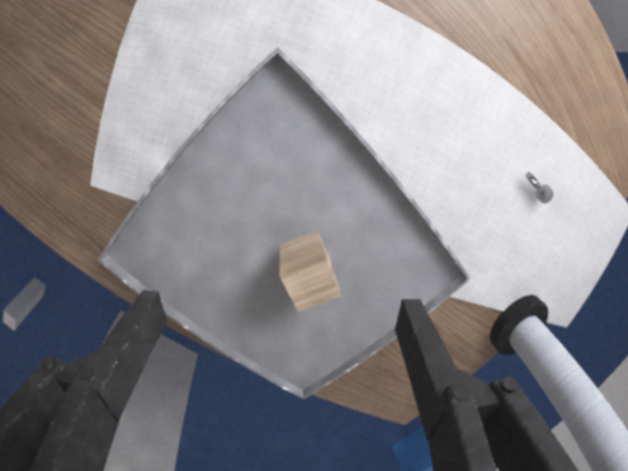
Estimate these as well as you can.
Query: Which one's further back, the bolt at column 541, row 191 or the spot at column 76, row 310?
Result: the spot at column 76, row 310
Query: What is the depth value of the block at column 307, row 272? Roughly is fine. Write numbers in words.
Result: two hundred twenty-four millimetres
Query: How far away does the spot at column 107, row 57 sit from the point where this was shot? Roughly is fine. Write numbers in words.
Result: one hundred eighty-six millimetres
Query: How big is the depth gap between the spot at column 135, row 460 and the spot at column 33, row 196? Roughly is fine. Write numbers in words.
Result: five hundred sixty-six millimetres
Query: For this image, is the tray at column 267, row 201 less than 500 millimetres away from the camera? Write 1 for yes and 0 for no.
Result: 1
